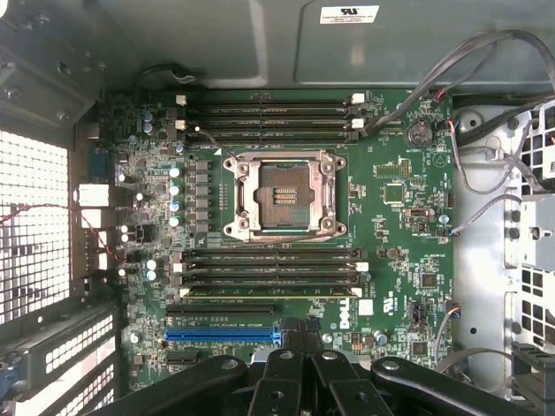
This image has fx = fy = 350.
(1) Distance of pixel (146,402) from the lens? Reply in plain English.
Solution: About 82 mm from the camera.
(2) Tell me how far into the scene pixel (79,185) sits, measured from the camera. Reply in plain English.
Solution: Close to 272 mm.
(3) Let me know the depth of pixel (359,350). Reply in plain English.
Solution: Its depth is about 297 mm.
